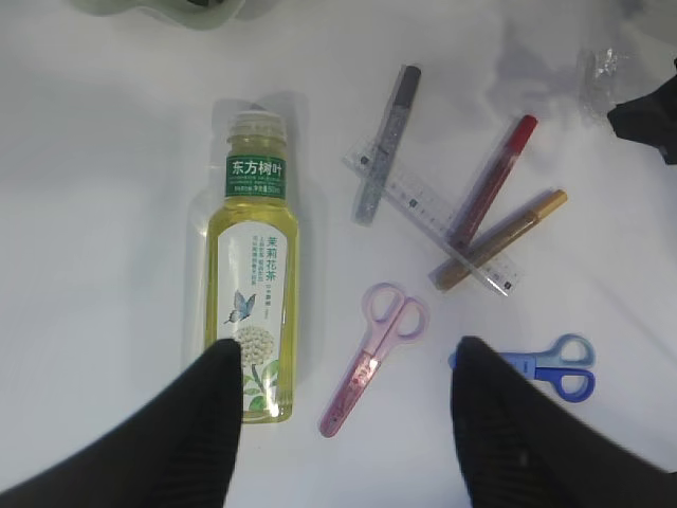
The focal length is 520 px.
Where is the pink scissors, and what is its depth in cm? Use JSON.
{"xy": [384, 336], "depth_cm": 40.4}
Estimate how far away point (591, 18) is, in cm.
44.5
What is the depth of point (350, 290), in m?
0.402
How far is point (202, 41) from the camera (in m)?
0.390
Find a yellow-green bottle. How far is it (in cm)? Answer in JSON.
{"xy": [252, 233], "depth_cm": 33.0}
